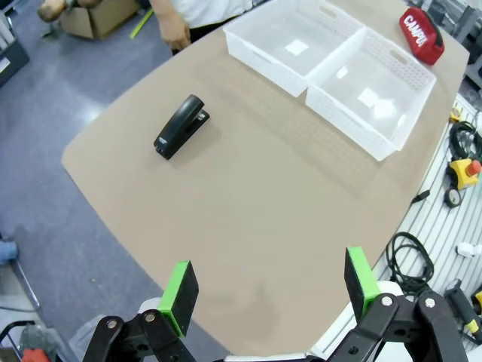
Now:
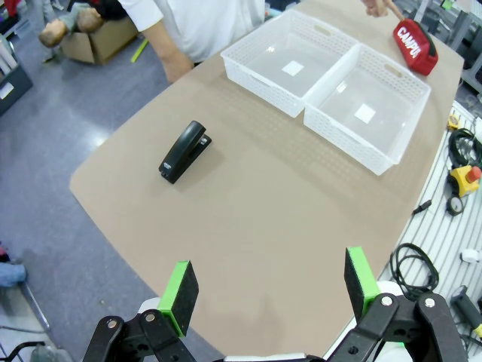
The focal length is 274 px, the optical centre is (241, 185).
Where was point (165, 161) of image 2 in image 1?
[160, 136]
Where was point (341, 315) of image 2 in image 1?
[336, 302]
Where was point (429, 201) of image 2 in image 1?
[428, 191]
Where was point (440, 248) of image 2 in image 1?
[437, 240]
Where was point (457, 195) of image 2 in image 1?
[455, 188]
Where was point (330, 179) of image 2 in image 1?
[331, 162]
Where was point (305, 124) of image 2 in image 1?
[307, 104]
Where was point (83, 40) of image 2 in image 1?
[83, 15]
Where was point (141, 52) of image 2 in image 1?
[141, 28]
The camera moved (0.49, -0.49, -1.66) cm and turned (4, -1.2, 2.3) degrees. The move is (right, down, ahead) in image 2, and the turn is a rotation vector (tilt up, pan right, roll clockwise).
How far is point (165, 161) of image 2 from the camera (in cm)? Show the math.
In image 1: (160, 136)
Lens distortion: small
With the camera's turn undone = (160, 136) rotated by (-4, 1.2, -2.3) degrees = (165, 159)
Shift in y = 159 - 161 = -2 px, too small to triangulate
Estimated depth ≈ 48.0 cm
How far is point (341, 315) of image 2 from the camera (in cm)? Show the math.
In image 1: (336, 302)
Lens distortion: too large to triangulate
Estimated depth ≈ 40.6 cm
